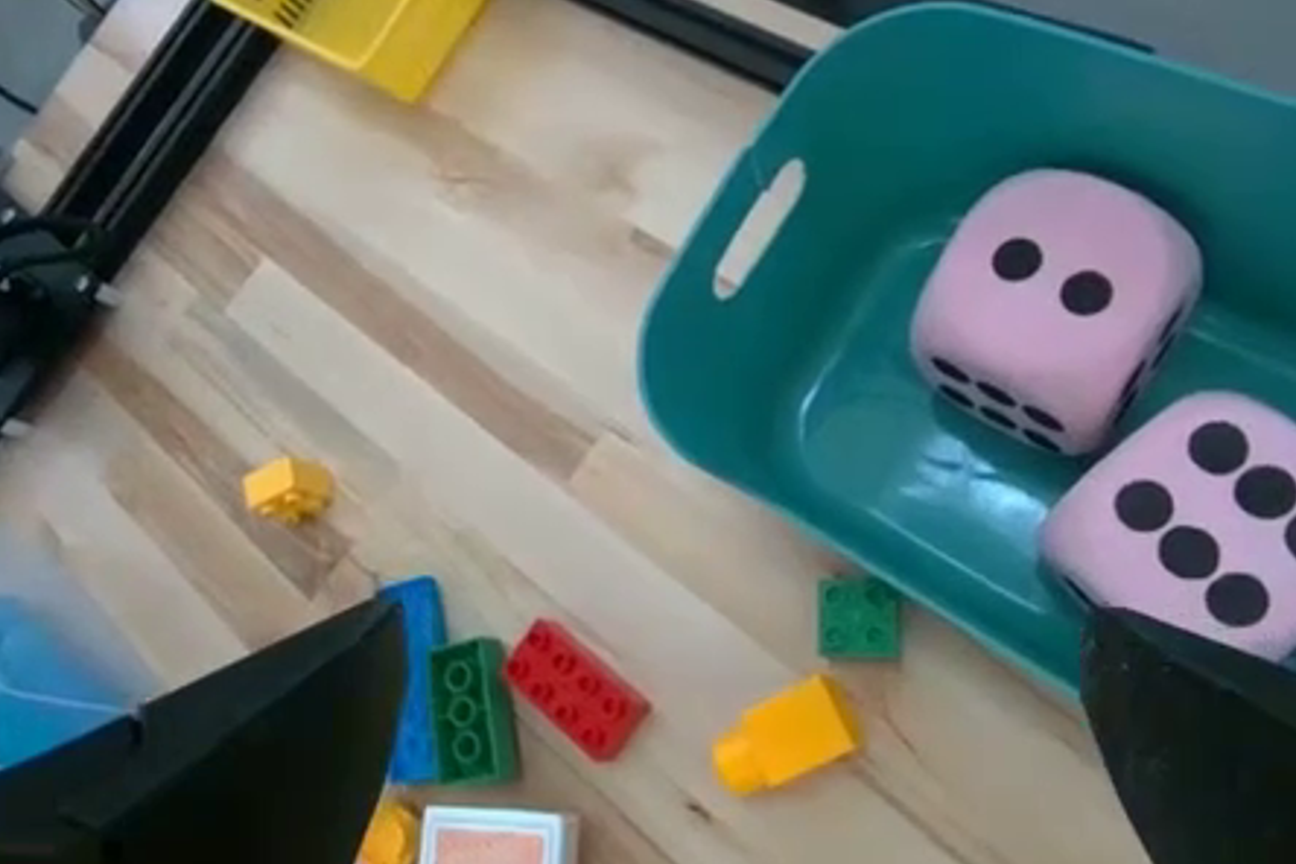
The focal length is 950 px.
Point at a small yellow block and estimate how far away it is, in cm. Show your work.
Location: (293, 486)
Edge pixels: (243, 488), (331, 488)
Span in pixels = 331 - 243 = 88 px
Real span ~ 4.5 cm
Distance = focal length * real span / span in pixels = 950 * 4.5 / 88 = 48.6 cm
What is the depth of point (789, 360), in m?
0.426
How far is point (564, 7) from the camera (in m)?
0.552
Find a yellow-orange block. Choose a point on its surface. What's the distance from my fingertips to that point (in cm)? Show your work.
Where the fingertips would meet: at (752, 641), depth ~ 10.9 cm
Yellow-orange block: at (798, 734), depth ~ 37.4 cm
Forward = object depth - fingertip depth = 37.4 - 10.9 = 26.5 cm
Right of the fingertips ~ 4.4 cm
Down from the fingertips ~ 8.2 cm
Distance = sqrt(forward**2 + right**2 + down**2) = sqrt(26.5**2 + 4.4**2 + 8.2**2) = 28.1 cm
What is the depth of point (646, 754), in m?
0.424
